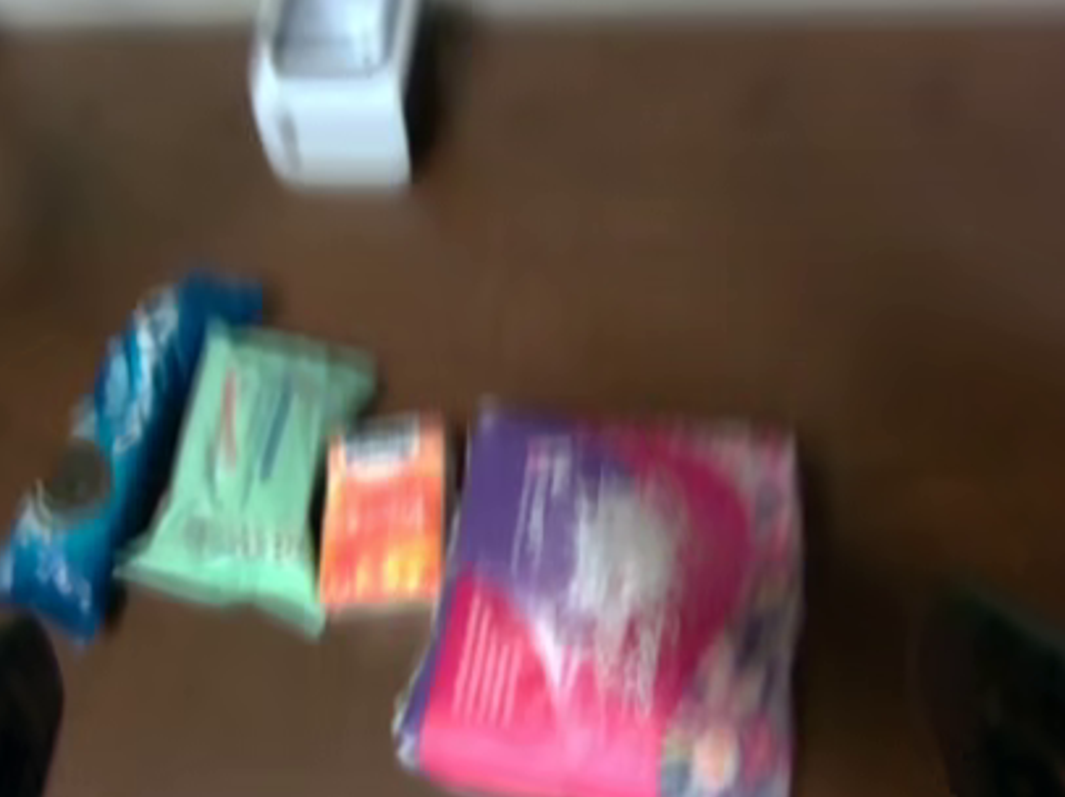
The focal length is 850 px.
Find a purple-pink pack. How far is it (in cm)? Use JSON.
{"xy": [596, 703], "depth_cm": 26.0}
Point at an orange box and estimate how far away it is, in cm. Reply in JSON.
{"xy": [386, 462], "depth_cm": 35.1}
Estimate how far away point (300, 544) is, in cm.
34.0
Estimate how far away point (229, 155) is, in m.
0.520
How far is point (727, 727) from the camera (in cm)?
25.2
